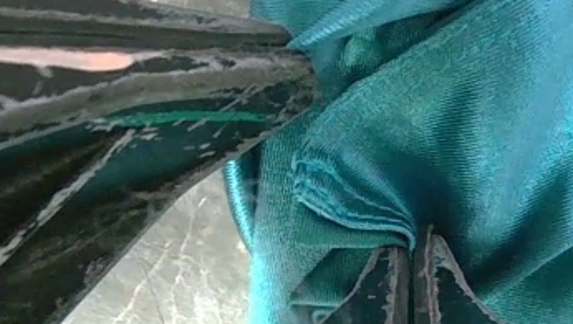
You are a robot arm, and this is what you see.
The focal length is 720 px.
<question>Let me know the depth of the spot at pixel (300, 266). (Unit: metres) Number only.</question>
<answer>0.148</answer>
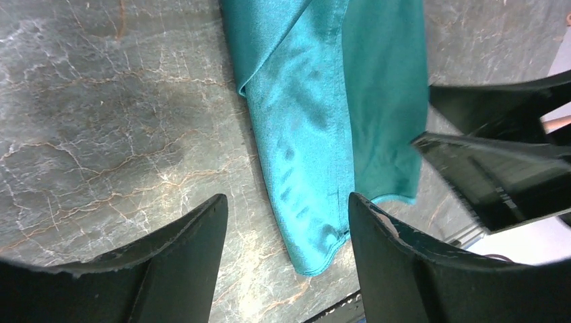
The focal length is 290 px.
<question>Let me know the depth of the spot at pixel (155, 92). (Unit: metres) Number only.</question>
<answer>0.143</answer>
